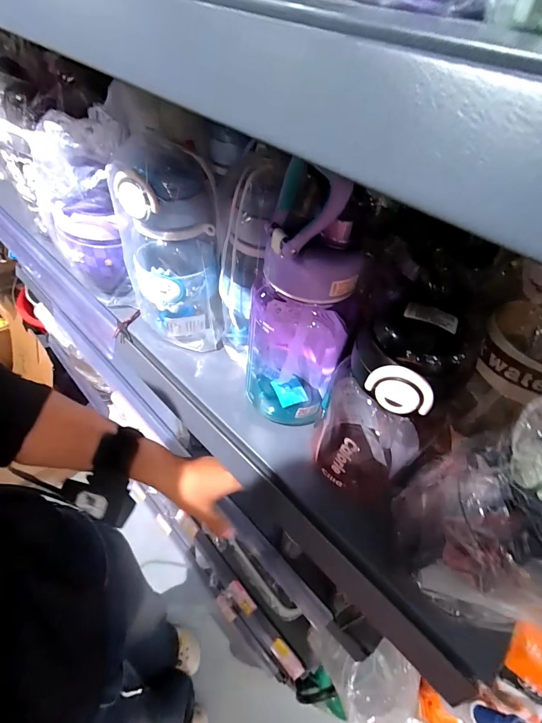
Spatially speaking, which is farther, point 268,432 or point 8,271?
point 8,271

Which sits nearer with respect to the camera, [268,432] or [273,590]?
[268,432]

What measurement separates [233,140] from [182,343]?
21.8 centimetres

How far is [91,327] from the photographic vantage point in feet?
2.467

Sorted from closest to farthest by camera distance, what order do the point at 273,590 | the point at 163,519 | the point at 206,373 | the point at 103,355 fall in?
1. the point at 206,373
2. the point at 273,590
3. the point at 103,355
4. the point at 163,519

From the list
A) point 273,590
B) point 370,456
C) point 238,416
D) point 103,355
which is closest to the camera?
point 370,456

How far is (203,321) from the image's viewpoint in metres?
0.412

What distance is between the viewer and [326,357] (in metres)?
0.354

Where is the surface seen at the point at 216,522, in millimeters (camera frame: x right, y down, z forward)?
(-59, 175, 373)

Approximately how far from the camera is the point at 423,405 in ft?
0.663

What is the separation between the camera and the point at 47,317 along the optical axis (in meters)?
1.086

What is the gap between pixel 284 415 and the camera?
0.366 meters

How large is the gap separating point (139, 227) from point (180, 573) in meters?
1.144

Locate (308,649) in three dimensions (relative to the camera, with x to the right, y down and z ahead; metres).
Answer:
(0.071, 0.541, 0.647)

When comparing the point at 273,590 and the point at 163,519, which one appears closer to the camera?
the point at 273,590

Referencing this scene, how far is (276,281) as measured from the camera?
245mm

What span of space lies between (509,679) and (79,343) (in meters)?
1.135

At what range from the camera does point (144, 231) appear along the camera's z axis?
12.81 inches

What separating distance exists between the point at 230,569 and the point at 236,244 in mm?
692

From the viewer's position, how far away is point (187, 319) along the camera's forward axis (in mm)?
402

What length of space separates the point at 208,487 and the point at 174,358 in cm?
15.0

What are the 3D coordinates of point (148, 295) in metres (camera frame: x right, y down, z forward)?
(-0.134, -0.072, 0.375)

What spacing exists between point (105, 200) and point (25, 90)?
7.02 inches
